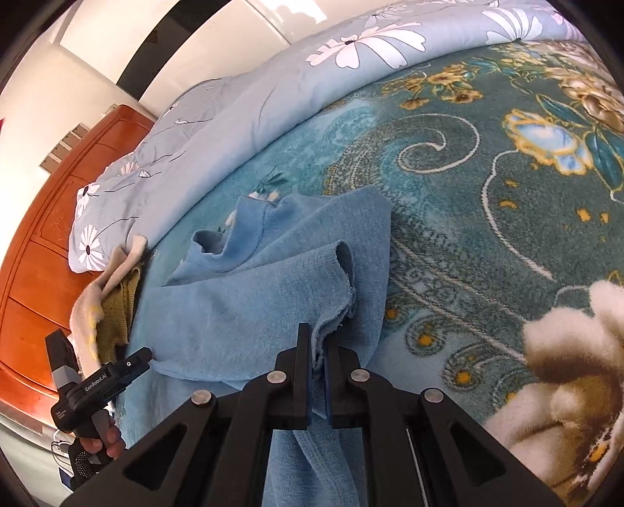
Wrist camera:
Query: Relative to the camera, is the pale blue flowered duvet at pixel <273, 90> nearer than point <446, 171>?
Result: nope
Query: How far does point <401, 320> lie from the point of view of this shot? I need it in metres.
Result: 0.121 m
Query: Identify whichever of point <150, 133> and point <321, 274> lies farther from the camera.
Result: point <150, 133>
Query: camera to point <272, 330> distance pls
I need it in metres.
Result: 0.149 m
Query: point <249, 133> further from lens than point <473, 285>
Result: yep
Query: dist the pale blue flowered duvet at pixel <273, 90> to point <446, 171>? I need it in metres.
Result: 0.312 m
